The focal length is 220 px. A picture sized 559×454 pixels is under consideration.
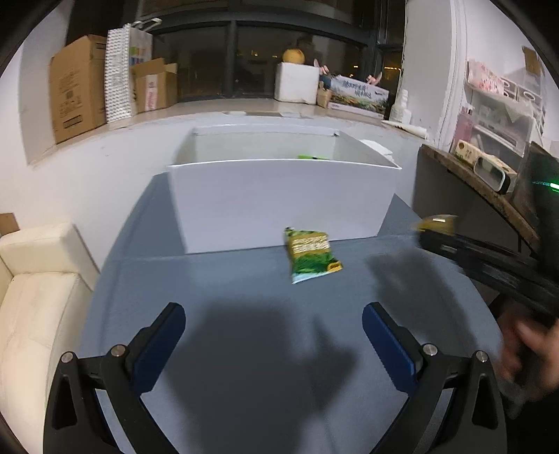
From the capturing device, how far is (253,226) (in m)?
0.254

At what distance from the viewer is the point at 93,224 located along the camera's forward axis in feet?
1.709

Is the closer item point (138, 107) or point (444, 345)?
point (444, 345)

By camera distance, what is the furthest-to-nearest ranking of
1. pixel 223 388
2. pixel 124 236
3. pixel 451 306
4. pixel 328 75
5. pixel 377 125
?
pixel 328 75, pixel 377 125, pixel 124 236, pixel 451 306, pixel 223 388

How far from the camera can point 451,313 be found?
0.210 m

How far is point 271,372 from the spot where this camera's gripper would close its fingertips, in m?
0.086

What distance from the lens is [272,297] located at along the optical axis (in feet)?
0.739

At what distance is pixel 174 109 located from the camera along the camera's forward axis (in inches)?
22.55

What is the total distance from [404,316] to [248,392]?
0.190m

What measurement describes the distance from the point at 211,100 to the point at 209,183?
0.867 m

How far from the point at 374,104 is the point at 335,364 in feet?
3.296

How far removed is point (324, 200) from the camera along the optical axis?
0.815 feet

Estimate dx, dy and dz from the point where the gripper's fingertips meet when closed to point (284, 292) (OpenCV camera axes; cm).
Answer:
(1.0, 2.1, 10.0)

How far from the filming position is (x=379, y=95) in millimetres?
713

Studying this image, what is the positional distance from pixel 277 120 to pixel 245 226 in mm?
363

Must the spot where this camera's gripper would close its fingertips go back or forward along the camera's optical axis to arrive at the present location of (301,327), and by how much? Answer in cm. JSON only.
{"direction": "forward", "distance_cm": 7.0}

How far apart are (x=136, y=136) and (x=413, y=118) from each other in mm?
984

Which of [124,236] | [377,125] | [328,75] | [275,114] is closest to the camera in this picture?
[124,236]

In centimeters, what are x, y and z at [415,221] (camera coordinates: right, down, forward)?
(28.7, -4.2, 37.4)

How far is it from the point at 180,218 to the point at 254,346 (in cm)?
15.7

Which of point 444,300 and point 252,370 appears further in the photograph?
point 444,300

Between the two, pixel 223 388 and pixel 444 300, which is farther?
pixel 444 300

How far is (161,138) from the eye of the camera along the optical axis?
17.02 inches

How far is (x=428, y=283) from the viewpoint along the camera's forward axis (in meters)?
0.251

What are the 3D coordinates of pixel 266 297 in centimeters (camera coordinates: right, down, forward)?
(-1.0, 5.9, 22.5)

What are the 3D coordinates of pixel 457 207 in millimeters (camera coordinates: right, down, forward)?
(1005, -188, 860)

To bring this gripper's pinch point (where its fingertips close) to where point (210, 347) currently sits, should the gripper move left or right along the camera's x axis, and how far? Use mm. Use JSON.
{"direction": "left", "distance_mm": 60}
